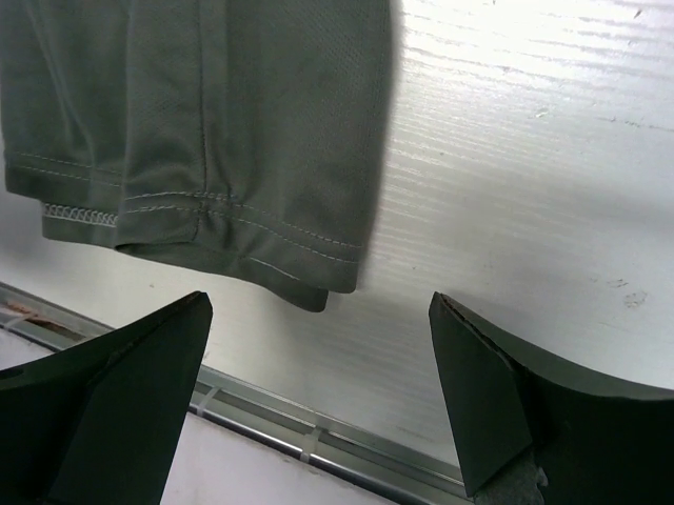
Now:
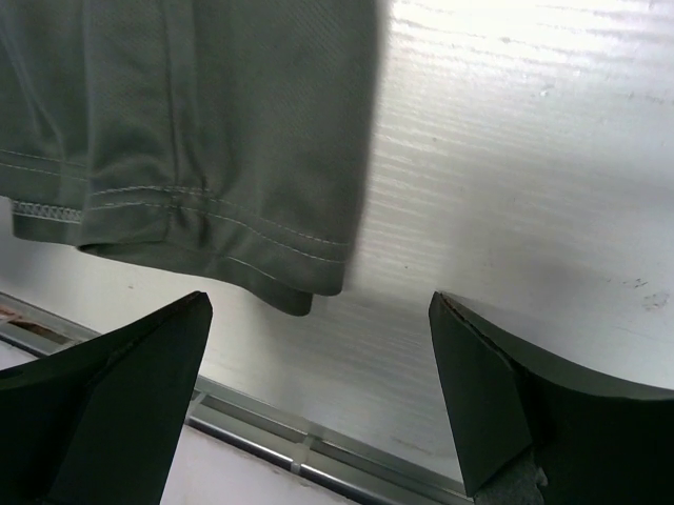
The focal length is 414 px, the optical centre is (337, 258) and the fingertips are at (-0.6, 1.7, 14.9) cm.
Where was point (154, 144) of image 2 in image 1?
[185, 154]
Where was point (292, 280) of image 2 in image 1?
[310, 279]
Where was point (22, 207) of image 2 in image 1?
[52, 210]
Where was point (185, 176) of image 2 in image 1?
[213, 183]
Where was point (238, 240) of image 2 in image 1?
[260, 242]
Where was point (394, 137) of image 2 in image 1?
[405, 151]
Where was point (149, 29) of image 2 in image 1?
[186, 51]
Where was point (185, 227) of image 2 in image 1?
[212, 230]
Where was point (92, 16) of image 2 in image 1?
[134, 38]
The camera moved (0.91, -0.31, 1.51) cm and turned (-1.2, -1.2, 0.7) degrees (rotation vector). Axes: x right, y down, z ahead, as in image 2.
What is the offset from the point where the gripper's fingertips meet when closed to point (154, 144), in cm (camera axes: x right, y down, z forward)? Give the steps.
Same point in image 1: (185, 154)
Lens distortion: small
Corrected for the turn = (185, 154) rotated by (1.2, 1.2, -0.7) degrees = (193, 147)
Shift in x = 193 − 154 = 39 px
Pixels from centre = 193 − 337 = -144 px
Depth = (focal length × move right − pixels from centre × move ahead) ÷ shift = (414 × 0.91 − (-144) × 1.51) ÷ 39 = (376.74 − (-217.44)) ÷ 39 = 594.18 ÷ 39 = 15.2 cm
Right of the camera = (x − centre x) × depth ÷ focal length = (154 − 337) × 15.2 ÷ 414 = -6.7 cm
Down from the camera = (y − centre y) × depth ÷ focal length = (144 − 258) × 15.2 ÷ 414 = -4.2 cm
Offset = (right, down, depth) − fingertips = (-6.7, -4.2, 15.2) − (-0.6, 1.7, 14.9) = (-6.1, -5.9, 0.3) cm
Between the fingers? no
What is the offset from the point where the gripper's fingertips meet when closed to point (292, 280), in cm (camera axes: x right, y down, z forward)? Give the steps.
Same point in image 1: (310, 279)
Lens distortion: small
Corrected for the turn = (310, 279) rotated by (1.2, 1.2, -0.7) degrees = (319, 271)
Shift in x = 319 − 292 = 27 px
Pixels from centre = 319 − 337 = -18 px
Depth = (focal length × move right − pixels from centre × move ahead) ÷ shift = (414 × 0.91 − (-18) × 1.51) ÷ 27 = (376.74 − (-27.18)) ÷ 27 = 403.92 ÷ 27 = 15.0 cm
Right of the camera = (x − centre x) × depth ÷ focal length = (292 − 337) × 15.0 ÷ 414 = -1.6 cm
Down from the camera = (y − centre y) × depth ÷ focal length = (280 − 258) × 15.0 ÷ 414 = 0.8 cm
Offset = (right, down, depth) − fingertips = (-1.6, 0.8, 15.0) − (-0.6, 1.7, 14.9) = (-1.0, -0.9, 0.1) cm
Between the fingers? maybe
